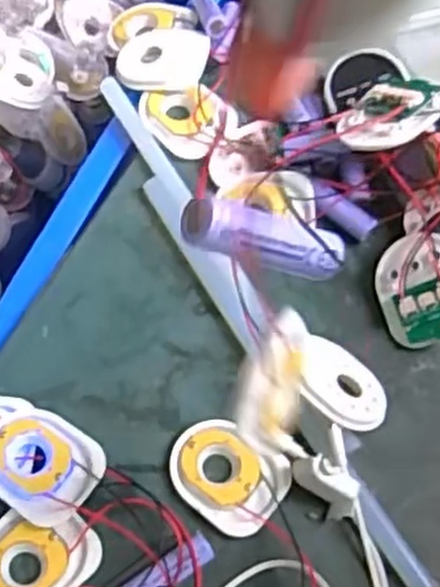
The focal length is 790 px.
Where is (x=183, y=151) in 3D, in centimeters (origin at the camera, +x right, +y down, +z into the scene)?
(-2.3, -8.6, 49.0)

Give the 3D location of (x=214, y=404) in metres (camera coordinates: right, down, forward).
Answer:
(-0.003, 0.059, 0.414)

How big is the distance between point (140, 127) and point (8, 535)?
26.0 centimetres

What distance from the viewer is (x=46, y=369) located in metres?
0.41

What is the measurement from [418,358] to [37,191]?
371mm

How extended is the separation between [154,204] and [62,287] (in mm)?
77

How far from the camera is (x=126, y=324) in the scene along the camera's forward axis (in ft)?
1.41

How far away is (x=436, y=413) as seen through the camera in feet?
1.40

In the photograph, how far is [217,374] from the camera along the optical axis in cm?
42.3

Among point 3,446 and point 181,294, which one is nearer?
point 3,446

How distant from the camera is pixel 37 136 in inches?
25.01

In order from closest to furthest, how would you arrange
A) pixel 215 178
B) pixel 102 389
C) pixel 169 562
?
pixel 169 562 → pixel 102 389 → pixel 215 178

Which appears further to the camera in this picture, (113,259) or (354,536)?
(113,259)

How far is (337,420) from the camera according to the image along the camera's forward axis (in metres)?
0.39

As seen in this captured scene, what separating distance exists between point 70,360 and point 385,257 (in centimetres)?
18.3

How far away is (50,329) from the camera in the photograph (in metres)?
0.42

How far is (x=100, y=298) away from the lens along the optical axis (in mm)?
436

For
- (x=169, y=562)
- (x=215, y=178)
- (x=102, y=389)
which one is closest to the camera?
(x=169, y=562)

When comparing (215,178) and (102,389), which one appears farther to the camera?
(215,178)

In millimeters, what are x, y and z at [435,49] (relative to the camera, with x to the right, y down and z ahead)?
(130, -148, 509)

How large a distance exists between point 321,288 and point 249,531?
14.7cm

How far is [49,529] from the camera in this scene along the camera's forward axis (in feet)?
1.19

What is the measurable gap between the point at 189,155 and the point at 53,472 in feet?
0.71
